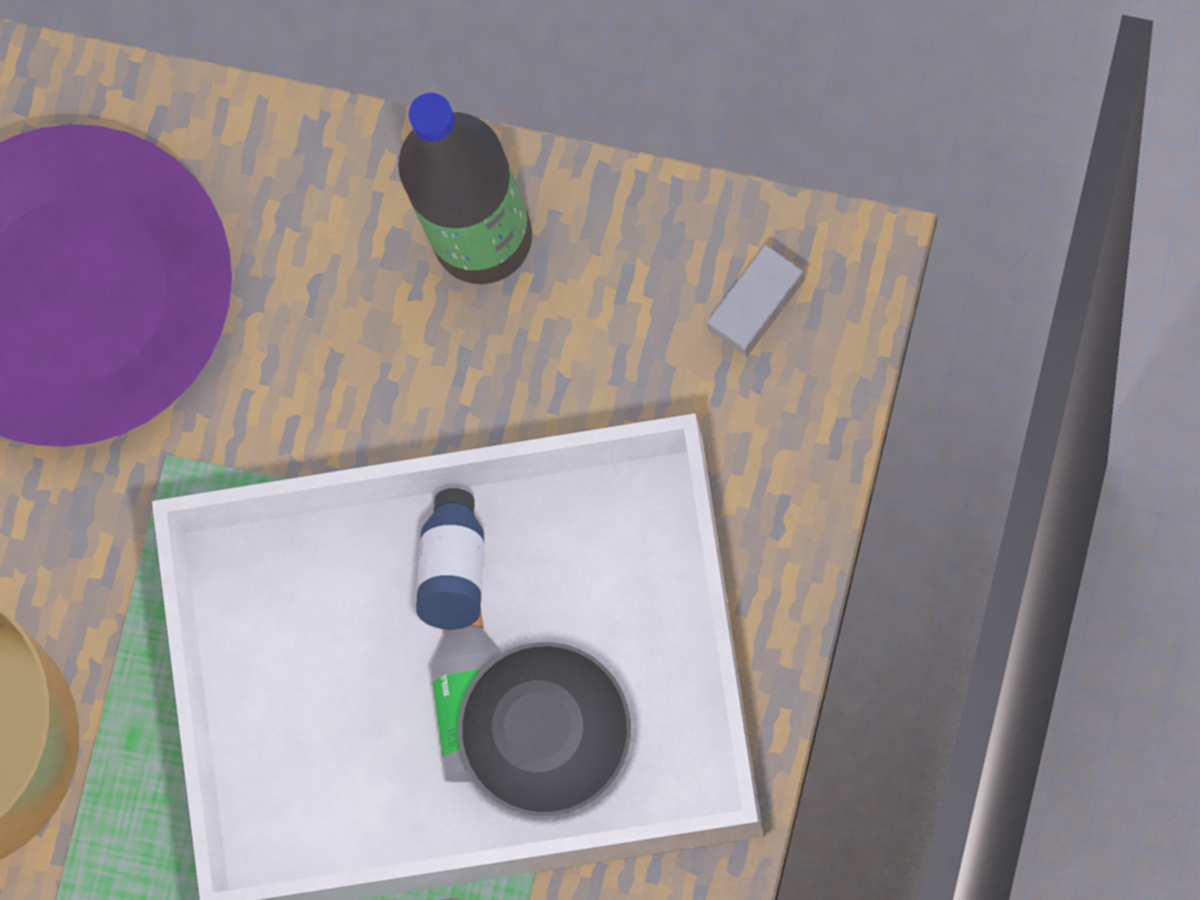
For this image, determine the depth of the block @ column 755, row 301. (Unit: cm) Roughly is fine. Reply in plain English.
Answer:
Depth: 315 centimetres.
need distance the bottle @ column 463, row 192 to the bowl @ column 544, row 729
(Unit: cm) Roughly is fine. Reply in plain English.
Answer:
That's roughly 39 centimetres.
Compute the norm of the vector from point column 348, row 647 to the block @ column 755, row 301. (Unit: cm) Roughly is fine. Reply in plain English.
Answer:
Around 39 centimetres, point to point.
Am I right that the bottle @ column 463, row 192 is closer to the camera than point column 786, row 886, or not?
Answer:
Yes
For this image, determine the depth of the bowl @ column 544, row 729. (Unit: cm) Roughly is fine. Reply in plain English.
Answer:
That's 306 centimetres.
What's the distance to point column 348, row 647 from the camera position, in cm? Roughly is fine. Reply in plain English.
Answer:
Approximately 314 centimetres.
Quick one: depth of point column 542, row 636, in cm? Roughly is fine. Reply in plain English.
Answer:
I'd say 313 centimetres.
